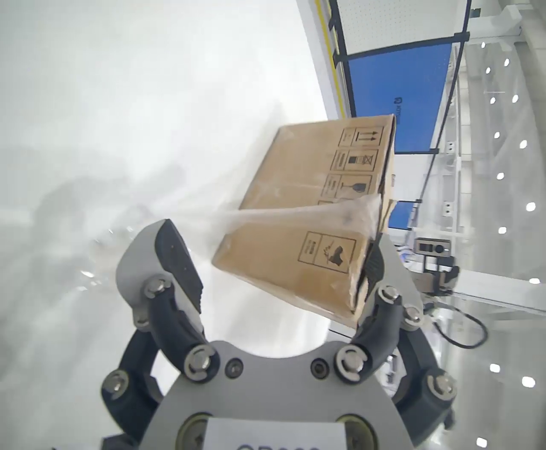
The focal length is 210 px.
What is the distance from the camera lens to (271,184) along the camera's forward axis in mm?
263

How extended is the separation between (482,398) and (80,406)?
729.0 cm

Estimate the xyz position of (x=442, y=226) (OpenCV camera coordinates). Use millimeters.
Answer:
(4419, 21, 5289)

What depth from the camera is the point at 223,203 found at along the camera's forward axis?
0.245 meters

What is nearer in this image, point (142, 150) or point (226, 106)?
point (142, 150)

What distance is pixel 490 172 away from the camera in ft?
15.107

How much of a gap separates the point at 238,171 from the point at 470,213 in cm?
705.1

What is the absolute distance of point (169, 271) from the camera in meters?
0.090

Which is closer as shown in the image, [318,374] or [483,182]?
[318,374]

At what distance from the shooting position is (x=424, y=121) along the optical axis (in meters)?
2.311

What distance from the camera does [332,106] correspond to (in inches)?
85.73

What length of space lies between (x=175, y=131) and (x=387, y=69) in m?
2.632

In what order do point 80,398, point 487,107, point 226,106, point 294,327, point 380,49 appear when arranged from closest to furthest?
point 80,398
point 226,106
point 294,327
point 380,49
point 487,107

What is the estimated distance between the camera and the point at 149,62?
152 millimetres

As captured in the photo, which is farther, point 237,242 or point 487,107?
point 487,107

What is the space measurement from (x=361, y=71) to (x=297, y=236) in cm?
264.2

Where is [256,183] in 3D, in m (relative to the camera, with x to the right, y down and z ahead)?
(-0.028, -0.057, 0.276)

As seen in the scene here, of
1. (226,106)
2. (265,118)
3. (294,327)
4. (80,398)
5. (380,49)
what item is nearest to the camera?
(80,398)

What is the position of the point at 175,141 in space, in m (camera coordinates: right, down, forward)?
(-0.093, -0.077, 0.183)

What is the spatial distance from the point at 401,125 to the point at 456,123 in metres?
3.627

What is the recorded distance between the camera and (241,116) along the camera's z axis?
0.815 feet

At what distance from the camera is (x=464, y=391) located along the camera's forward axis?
13.907 feet

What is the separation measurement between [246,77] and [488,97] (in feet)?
23.451
